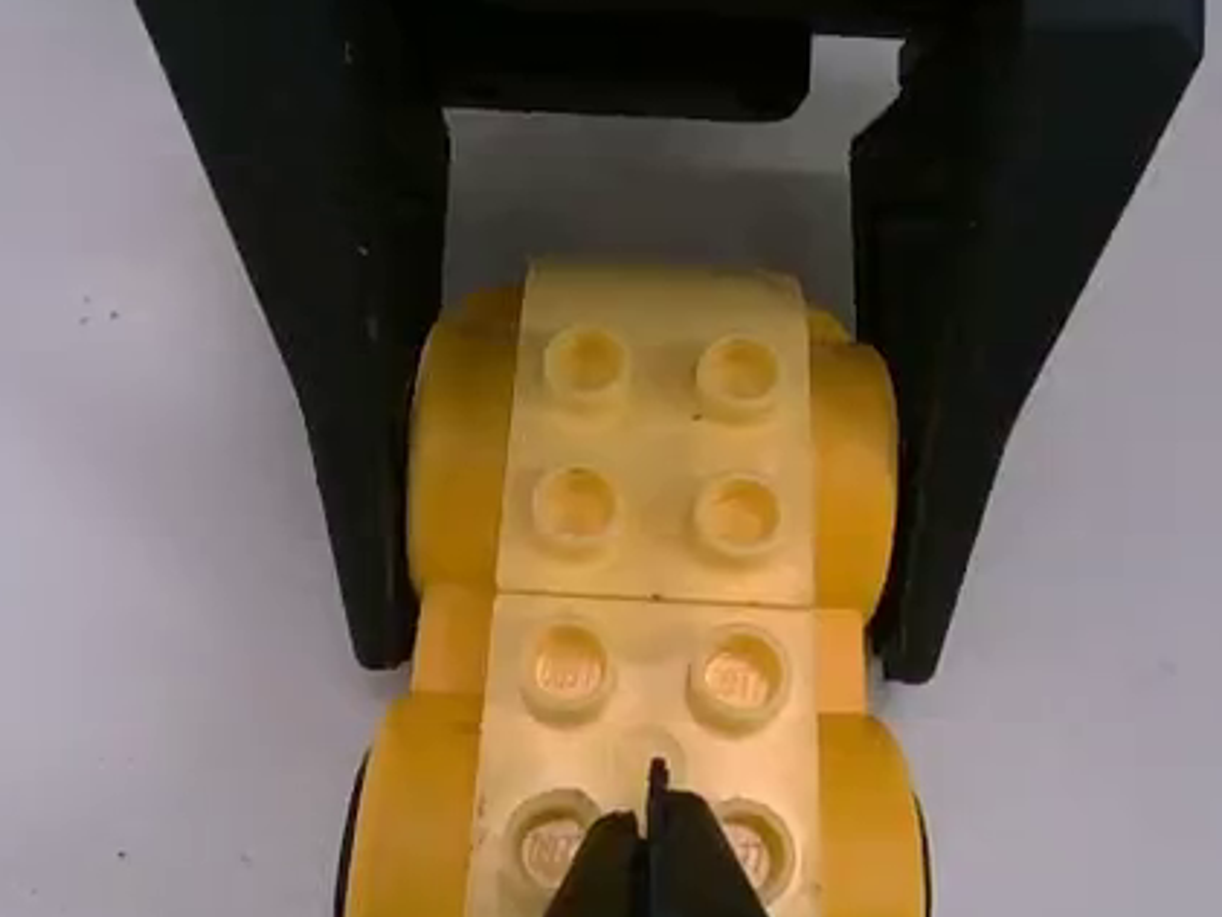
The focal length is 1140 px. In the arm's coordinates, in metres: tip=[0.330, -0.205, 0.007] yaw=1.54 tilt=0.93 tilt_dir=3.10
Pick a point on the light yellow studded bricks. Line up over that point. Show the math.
Light yellow studded bricks: at (669, 544)
Going straight down, the gripper lands at: (652, 915)
Offset right in the image ≈ 0.002 m
Offset up in the image ≈ 0.031 m
Image right, in the arm's axes = (cos(yaw), sin(yaw)) = (cos(1.54), sin(1.54)) = (0.031, 1.000)
Image up, in the arm's axes = (-sin(yaw), cos(yaw)) = (-1.000, 0.031)
Move = offset right * image right + offset up * image up = 0.002 * (0.031, 1.000) + 0.031 * (-1.000, 0.031) = (-0.031, 0.003) m
Goal = tip + move = (0.330, -0.205) + (-0.031, 0.003) = (0.299, -0.202) m
Length of the move = sqrt((-0.031)^2 + 0.003^2) = 0.031 m
Lined up before the move (within 0.02 m)? 0.031 >= 0.02, so no
